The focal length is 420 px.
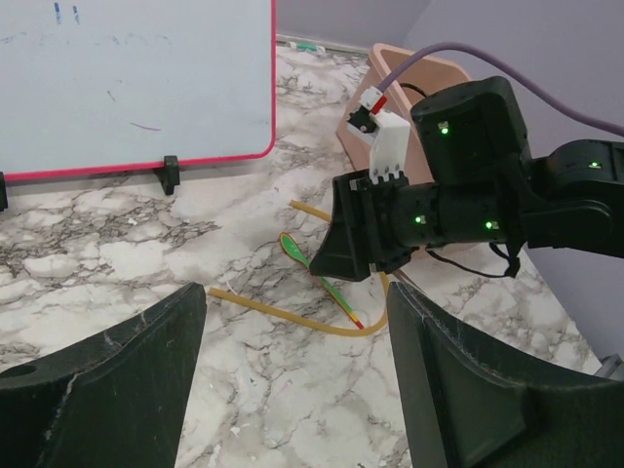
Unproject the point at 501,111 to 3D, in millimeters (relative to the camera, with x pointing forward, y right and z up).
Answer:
(282, 128, 82)

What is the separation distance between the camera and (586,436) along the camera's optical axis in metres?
0.05

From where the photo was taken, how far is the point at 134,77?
40.1 centimetres

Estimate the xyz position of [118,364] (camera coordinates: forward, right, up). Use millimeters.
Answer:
(80, -37, -25)

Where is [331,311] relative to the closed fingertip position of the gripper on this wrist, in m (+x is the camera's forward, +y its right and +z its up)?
(0.334, 0.027, -0.068)

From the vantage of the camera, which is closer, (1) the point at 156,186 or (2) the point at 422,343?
(2) the point at 422,343

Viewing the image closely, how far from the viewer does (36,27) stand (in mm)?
346

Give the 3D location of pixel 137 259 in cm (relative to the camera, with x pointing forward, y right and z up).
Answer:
(40.5, -16.6, -2.5)

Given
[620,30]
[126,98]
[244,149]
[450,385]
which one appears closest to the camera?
[450,385]

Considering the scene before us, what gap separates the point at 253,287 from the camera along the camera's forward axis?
0.45 meters

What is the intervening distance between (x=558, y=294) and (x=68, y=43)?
823mm

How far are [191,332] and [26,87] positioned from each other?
336 mm

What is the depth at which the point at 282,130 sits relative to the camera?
609 mm

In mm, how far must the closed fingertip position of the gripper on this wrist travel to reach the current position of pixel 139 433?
71

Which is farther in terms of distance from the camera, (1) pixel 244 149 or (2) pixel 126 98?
(1) pixel 244 149

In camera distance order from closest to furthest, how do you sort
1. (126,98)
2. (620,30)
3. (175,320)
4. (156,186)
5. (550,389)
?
(550,389), (175,320), (126,98), (156,186), (620,30)

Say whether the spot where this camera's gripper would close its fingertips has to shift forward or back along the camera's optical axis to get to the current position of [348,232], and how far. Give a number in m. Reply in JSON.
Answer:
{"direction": "forward", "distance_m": 0.244}

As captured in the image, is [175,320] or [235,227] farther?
[235,227]

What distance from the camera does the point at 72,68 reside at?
1.211 feet

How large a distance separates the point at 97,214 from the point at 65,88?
4.57 inches

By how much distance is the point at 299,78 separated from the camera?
0.70 metres

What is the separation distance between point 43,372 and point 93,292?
33.3cm

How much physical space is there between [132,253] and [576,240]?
1.228 feet

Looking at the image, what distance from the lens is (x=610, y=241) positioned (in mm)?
281

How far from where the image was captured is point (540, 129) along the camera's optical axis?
74.5 centimetres

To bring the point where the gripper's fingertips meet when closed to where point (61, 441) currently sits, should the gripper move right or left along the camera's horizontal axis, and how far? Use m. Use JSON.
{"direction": "left", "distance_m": 0.032}

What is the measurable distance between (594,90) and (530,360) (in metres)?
0.77
